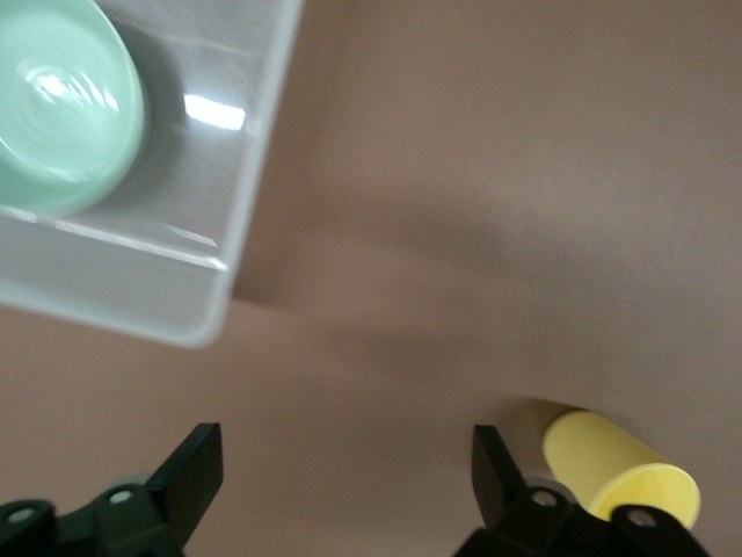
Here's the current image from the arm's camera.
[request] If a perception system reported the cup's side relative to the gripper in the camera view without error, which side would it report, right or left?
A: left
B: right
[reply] B
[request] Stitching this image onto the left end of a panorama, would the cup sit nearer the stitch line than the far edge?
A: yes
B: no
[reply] A
